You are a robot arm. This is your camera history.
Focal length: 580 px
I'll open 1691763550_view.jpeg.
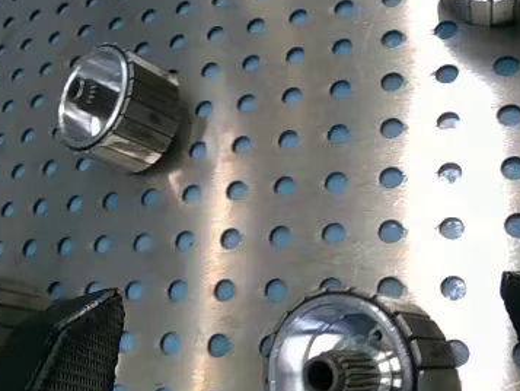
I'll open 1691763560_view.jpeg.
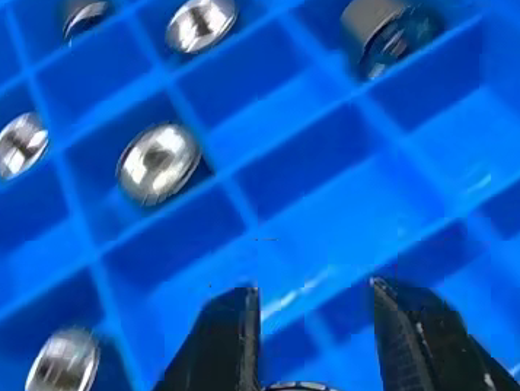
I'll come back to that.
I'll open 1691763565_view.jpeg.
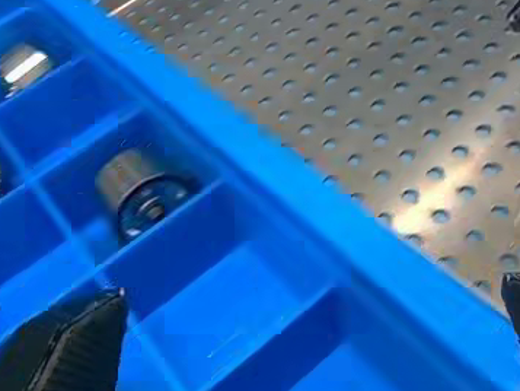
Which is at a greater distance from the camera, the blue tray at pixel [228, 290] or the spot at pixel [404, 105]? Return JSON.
{"result": "spot at pixel [404, 105]"}
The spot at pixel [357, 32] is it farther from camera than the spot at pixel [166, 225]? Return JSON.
{"result": true}
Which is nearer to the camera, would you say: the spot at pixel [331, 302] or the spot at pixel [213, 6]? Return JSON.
{"result": "spot at pixel [331, 302]"}
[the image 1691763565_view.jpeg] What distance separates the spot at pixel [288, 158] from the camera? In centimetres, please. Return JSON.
{"result_cm": 17.2}
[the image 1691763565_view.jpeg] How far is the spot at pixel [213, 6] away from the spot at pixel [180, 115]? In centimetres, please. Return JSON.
{"result_cm": 19.0}
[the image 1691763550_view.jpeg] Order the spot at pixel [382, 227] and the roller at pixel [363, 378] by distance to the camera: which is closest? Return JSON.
{"result": "roller at pixel [363, 378]"}
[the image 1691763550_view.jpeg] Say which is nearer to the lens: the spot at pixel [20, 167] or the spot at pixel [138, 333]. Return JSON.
{"result": "spot at pixel [138, 333]"}
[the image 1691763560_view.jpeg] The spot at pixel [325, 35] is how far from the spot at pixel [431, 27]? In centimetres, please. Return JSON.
{"result_cm": 4.3}
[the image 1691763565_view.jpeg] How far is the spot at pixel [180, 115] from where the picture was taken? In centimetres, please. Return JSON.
{"result_cm": 19.7}
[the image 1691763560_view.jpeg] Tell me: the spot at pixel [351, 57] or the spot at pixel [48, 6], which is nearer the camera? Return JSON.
{"result": "spot at pixel [351, 57]"}
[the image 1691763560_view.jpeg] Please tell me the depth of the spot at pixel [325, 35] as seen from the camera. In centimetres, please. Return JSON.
{"result_cm": 23.7}
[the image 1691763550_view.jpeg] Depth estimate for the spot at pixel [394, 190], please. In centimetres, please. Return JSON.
{"result_cm": 15.9}
